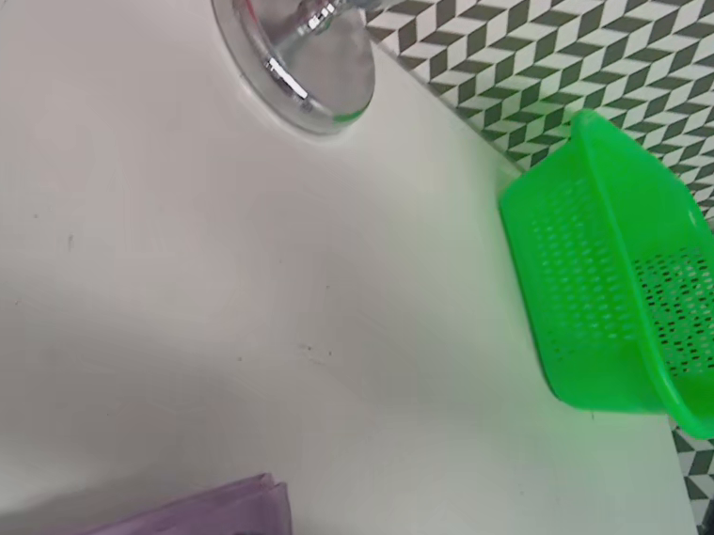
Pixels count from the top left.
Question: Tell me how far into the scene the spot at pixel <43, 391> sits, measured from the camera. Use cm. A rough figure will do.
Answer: 24 centimetres

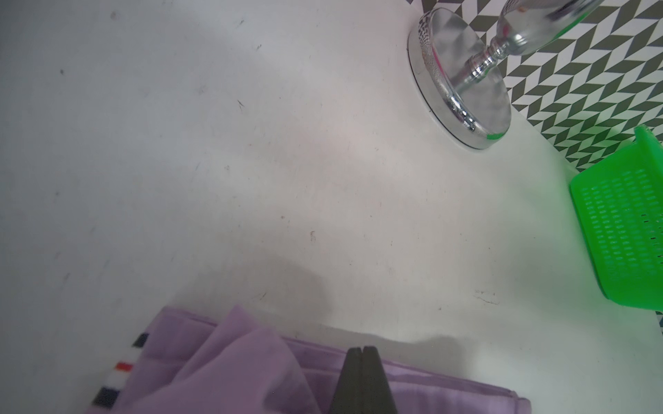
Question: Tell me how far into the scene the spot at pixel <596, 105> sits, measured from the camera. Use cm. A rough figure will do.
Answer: 36 centimetres

